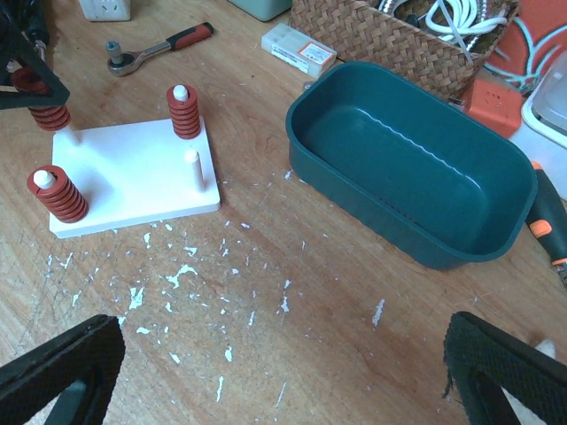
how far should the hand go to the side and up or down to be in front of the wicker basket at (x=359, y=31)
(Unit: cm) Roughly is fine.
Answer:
right by 9 centimetres and up by 8 centimetres
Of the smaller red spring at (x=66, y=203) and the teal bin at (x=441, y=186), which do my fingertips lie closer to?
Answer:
the smaller red spring
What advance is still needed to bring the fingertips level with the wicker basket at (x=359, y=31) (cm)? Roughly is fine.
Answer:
42 centimetres
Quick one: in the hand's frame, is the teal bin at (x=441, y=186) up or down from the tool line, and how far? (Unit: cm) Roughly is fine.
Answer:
down by 8 centimetres
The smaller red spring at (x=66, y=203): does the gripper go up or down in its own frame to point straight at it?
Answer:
down
